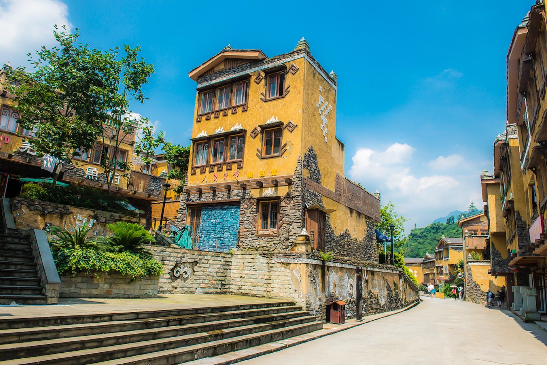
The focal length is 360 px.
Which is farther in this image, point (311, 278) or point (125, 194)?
point (125, 194)

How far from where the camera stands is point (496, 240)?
95.2 ft

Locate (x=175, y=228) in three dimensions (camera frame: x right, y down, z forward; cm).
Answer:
(-470, 219, 1752)

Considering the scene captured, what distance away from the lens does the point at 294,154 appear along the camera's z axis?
1745 cm

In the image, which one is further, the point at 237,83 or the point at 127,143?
the point at 127,143

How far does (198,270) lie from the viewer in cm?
1399

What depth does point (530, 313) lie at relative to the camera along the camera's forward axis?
17406 mm

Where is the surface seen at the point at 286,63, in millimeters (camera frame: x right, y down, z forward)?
(691, -6141, 18734)

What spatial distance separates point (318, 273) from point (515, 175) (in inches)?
551

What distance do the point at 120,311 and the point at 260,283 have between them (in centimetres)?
754

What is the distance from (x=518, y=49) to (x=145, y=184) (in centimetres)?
1988

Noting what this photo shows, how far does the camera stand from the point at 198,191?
19.7m

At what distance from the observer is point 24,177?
18.8 metres

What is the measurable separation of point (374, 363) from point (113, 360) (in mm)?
5686

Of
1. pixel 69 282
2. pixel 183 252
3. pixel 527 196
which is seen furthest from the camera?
pixel 527 196

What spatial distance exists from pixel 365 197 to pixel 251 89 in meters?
11.0

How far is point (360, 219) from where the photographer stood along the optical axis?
2372cm

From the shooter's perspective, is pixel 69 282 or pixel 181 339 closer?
pixel 181 339

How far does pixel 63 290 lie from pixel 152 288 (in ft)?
8.29

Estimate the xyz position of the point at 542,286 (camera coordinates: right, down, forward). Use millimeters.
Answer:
(14449, 5600, 19547)

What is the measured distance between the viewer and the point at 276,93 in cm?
1888

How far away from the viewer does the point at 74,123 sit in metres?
14.8

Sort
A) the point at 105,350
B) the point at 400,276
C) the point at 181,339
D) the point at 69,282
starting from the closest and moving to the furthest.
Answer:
the point at 105,350 → the point at 181,339 → the point at 69,282 → the point at 400,276
